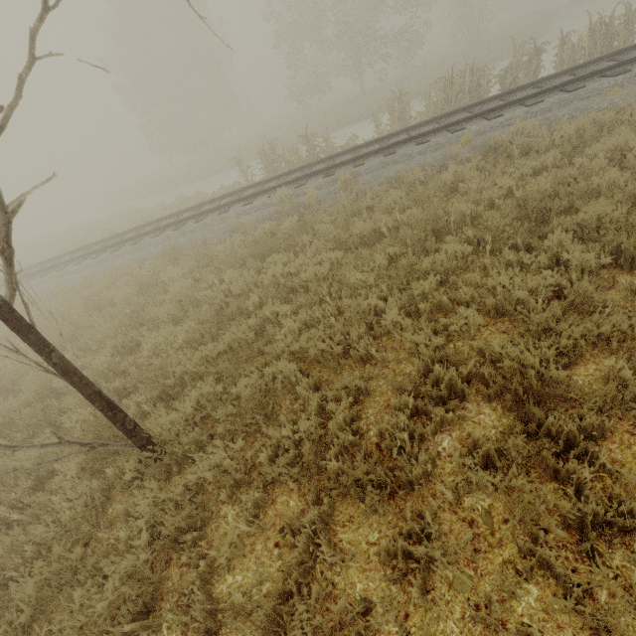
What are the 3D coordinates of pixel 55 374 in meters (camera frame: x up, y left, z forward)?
(-0.61, 2.85, 3.45)

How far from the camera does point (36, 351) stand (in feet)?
10.1

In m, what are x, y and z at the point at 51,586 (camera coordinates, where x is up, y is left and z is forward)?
(-2.81, 2.79, 3.32)

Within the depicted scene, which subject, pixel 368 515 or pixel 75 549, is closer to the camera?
pixel 368 515

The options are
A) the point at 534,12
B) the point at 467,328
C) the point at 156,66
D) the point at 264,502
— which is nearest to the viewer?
the point at 264,502

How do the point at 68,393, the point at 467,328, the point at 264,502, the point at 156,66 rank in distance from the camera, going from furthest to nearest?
1. the point at 156,66
2. the point at 68,393
3. the point at 467,328
4. the point at 264,502

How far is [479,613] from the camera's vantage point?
6.91 ft

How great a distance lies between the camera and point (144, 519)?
317 cm

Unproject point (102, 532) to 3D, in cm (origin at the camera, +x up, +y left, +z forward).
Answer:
(-252, 253, 374)

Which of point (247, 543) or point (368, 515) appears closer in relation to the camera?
point (368, 515)

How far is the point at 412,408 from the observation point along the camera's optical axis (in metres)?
3.54

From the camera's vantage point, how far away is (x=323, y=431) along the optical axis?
11.6 ft

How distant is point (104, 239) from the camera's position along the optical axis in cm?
1455

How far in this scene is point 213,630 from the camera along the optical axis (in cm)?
262

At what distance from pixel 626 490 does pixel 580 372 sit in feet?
3.94

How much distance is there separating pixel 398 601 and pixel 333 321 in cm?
325

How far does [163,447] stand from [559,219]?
21.8 ft

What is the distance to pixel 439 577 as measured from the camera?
2170 mm

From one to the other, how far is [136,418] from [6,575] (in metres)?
2.04

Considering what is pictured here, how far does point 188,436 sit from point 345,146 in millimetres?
13111

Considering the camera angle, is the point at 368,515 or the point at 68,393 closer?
the point at 368,515

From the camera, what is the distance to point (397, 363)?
4238 mm
